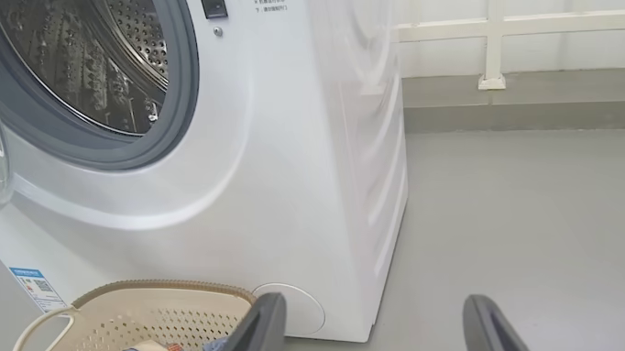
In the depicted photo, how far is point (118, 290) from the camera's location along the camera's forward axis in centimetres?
67.0

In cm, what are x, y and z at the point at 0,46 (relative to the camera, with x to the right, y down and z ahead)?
(-39.8, -16.0, 65.3)

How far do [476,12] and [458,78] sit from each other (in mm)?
194

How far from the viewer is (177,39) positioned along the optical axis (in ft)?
1.646

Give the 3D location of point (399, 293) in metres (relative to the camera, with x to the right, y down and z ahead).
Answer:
(0.146, 0.199, 0.739)

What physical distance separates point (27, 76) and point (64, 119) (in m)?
0.074

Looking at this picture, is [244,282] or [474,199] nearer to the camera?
[244,282]

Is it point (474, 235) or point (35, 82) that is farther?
point (474, 235)

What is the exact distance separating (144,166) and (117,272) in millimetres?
199

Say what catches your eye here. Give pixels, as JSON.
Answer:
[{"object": "basket", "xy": [41, 345]}]

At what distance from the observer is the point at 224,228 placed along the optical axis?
586mm

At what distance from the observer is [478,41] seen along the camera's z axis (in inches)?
52.53

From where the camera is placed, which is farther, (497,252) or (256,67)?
(497,252)

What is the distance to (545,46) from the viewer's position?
1.341 meters

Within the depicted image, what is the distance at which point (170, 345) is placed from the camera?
2.062ft

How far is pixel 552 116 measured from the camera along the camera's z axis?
45.64 inches

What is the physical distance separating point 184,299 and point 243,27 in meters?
0.382

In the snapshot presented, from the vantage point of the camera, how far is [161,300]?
66.5 cm
